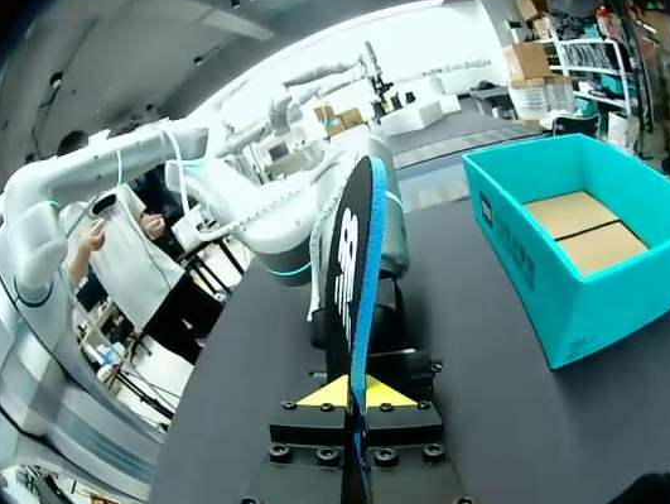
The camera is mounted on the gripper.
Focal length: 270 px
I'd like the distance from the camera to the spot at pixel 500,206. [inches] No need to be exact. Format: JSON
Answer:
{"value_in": 12}
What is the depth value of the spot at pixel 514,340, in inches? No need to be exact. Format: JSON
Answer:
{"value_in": 10}
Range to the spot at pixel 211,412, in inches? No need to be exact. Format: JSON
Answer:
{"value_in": 15}
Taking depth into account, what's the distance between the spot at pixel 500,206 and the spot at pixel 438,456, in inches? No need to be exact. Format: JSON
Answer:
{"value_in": 13}
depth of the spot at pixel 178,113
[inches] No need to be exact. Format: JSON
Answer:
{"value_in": 159}
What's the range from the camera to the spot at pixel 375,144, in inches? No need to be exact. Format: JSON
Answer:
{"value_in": 13}
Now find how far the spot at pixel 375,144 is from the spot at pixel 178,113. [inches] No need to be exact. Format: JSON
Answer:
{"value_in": 219}
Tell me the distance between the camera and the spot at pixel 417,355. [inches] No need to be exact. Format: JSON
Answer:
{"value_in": 8}
